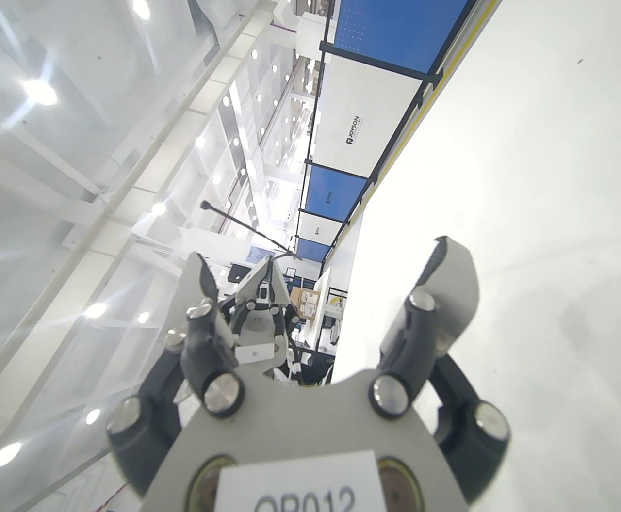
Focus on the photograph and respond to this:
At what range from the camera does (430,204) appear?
319 millimetres

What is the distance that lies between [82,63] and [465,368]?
24.029 feet

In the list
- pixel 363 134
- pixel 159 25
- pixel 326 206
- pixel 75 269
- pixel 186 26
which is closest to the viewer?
pixel 363 134

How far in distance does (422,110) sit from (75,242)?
6.752 m

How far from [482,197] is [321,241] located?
182.92 inches

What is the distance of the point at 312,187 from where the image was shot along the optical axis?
3.449 metres

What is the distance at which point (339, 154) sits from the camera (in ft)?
9.318

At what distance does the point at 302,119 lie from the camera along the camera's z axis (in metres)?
7.845

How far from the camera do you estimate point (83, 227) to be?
4.695m

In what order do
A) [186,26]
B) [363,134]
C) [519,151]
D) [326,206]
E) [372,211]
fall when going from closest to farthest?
[519,151] → [372,211] → [363,134] → [326,206] → [186,26]

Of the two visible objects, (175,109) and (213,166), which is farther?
(213,166)

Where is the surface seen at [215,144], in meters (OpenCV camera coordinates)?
(-3.172, -3.325, 7.027)

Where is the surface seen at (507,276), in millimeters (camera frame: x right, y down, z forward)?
(156, 24, 175)

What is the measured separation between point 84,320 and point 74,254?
1.385 m

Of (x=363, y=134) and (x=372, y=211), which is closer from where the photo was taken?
(x=372, y=211)

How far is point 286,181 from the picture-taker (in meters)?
7.447

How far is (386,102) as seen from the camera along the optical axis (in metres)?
2.204

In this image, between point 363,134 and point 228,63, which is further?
point 228,63

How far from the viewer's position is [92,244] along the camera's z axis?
479.3 cm

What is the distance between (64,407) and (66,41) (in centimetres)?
748.5

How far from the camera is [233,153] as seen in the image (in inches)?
307.43

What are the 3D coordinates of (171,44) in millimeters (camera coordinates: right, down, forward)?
(-3824, -5438, 5784)

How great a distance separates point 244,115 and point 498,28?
28.248 ft
